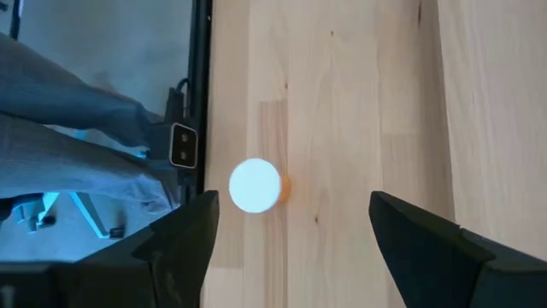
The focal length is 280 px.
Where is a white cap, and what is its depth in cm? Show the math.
Pixel: (255, 179)
Opposite edges: (255, 158), (255, 212)
Apparent size = 212 - 158 = 54 px
Actual size ≈ 4.5 cm
Distance = focal length * actual size / apparent size = 280 * 4.5 / 54 = 23.3 cm
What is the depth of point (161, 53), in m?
1.34
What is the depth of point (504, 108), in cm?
21.5
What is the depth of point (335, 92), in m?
0.30
